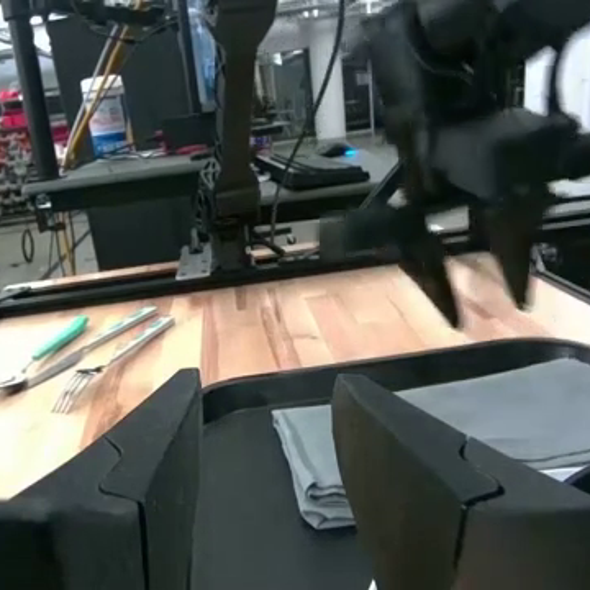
| end effector tip to the tray seen at (259,549) distance (cm) | 23 |
| the grey cloth seen at (551,412) forward separation from the jaw tips along the tool axis (cm) | 22 |
| fingertip-to-grey cloth seen at (551,412) lateral offset (cm; count right as positive) | 22 |
